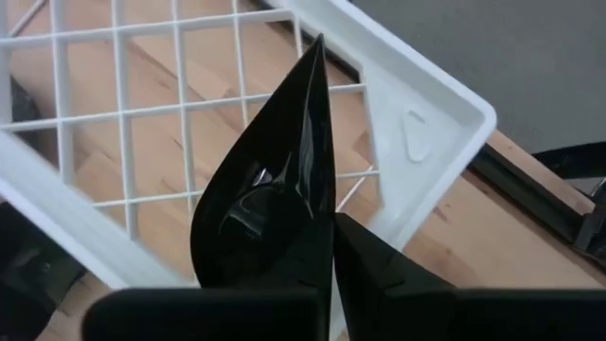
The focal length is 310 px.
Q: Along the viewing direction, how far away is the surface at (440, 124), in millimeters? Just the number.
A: 121
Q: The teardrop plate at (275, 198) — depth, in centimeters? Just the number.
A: 11.0
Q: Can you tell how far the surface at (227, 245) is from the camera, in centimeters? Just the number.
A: 11.0
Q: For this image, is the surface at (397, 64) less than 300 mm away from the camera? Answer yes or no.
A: yes
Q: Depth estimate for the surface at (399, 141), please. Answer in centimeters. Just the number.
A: 12.3
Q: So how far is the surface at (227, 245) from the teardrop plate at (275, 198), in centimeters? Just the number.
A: 2.4
